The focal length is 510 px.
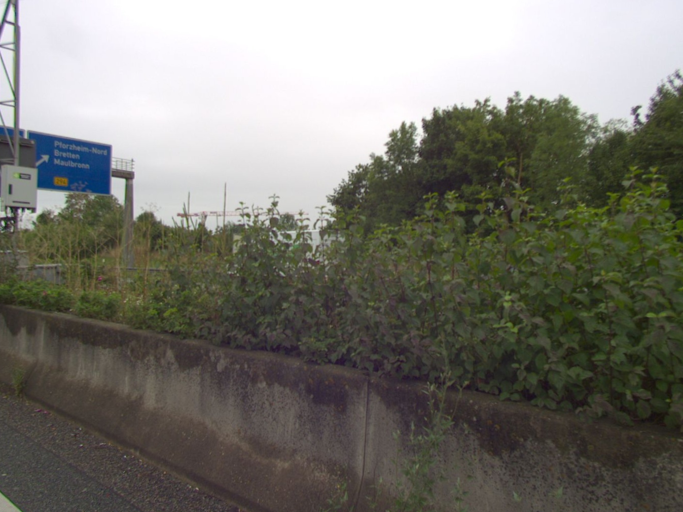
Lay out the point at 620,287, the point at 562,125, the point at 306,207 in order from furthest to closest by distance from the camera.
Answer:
the point at 562,125 > the point at 306,207 > the point at 620,287

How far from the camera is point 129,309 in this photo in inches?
209

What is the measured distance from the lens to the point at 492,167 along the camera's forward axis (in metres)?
30.6

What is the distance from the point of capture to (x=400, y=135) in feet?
121

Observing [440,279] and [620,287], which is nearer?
[620,287]

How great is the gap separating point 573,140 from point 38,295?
28.0 m

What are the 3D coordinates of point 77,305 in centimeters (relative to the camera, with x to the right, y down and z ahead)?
(-279, 51, 518)

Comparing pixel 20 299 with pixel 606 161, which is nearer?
pixel 20 299

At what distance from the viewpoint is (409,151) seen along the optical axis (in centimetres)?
3576

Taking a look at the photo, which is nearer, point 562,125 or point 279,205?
point 279,205

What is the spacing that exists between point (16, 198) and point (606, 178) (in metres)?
25.8

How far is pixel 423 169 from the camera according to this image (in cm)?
3470

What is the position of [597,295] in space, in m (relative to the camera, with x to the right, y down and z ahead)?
(1.16, 0.17, 2.41)

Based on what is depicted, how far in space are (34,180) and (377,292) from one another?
7.44 meters

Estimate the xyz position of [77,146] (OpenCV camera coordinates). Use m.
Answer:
(-21.26, -8.55, 38.96)

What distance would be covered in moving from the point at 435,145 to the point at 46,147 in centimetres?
2914

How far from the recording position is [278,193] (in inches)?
146

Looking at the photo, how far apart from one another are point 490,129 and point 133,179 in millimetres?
29770

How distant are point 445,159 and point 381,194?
4.90 meters

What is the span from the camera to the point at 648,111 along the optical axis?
29.9m

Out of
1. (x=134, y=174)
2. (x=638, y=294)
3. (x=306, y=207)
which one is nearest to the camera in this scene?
(x=638, y=294)

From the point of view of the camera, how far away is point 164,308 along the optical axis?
19.1 feet

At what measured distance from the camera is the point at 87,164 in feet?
130
